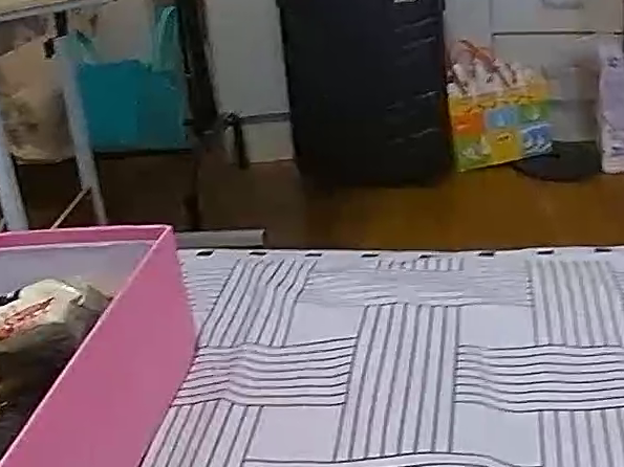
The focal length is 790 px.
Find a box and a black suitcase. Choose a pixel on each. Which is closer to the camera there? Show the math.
Box: at (81, 445), depth ≈ 42.7 cm
Black suitcase: at (361, 20), depth ≈ 158.9 cm
Comparison: 42.7 < 158.9
Closer: box
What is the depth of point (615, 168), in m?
1.860
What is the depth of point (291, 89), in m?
1.693
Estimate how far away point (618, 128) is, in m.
1.805
